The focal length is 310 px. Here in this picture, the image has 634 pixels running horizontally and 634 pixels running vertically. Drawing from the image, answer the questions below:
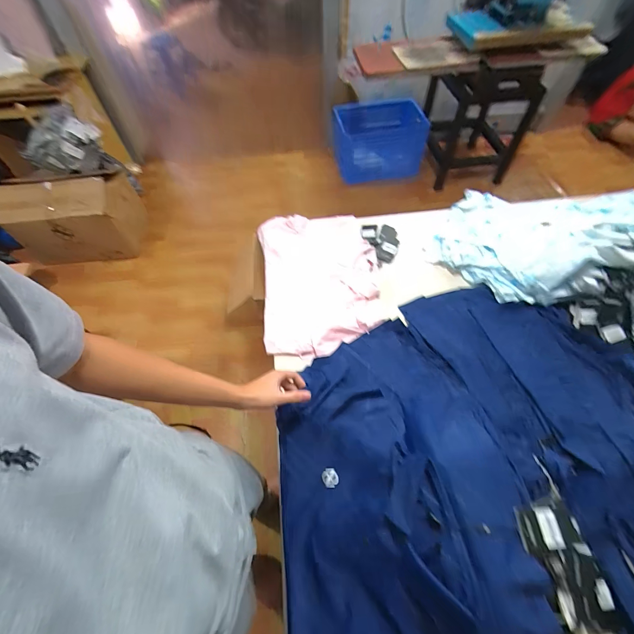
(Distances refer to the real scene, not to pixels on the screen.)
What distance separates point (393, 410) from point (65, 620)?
489mm

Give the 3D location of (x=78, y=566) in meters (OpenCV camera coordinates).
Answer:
(-0.166, 0.174, 0.218)

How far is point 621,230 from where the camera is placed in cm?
72.6

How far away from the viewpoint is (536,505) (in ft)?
1.470

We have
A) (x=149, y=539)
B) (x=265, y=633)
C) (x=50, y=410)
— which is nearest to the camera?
(x=50, y=410)

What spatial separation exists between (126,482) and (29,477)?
3.71 inches

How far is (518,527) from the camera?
1.366ft

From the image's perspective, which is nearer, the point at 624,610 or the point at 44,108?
the point at 624,610

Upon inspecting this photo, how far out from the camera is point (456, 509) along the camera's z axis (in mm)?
421

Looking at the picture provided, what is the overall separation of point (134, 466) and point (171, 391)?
0.218 metres

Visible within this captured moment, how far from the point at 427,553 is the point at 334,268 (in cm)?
66.4

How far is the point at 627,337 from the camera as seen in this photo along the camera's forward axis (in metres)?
0.732

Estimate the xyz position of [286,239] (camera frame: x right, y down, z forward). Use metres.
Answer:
(-0.096, -0.248, 0.994)

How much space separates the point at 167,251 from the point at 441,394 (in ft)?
6.370

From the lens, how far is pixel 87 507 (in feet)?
0.766

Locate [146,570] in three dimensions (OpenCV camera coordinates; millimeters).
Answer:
(-147, 220, 271)

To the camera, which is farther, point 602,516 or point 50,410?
point 602,516

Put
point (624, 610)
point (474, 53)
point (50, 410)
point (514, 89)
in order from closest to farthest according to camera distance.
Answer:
point (50, 410)
point (624, 610)
point (474, 53)
point (514, 89)

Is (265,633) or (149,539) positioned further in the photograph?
(265,633)

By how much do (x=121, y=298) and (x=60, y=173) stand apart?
0.847 m

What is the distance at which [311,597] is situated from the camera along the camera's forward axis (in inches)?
19.15

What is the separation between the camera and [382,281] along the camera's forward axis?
87.8cm

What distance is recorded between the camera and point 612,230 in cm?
71.8
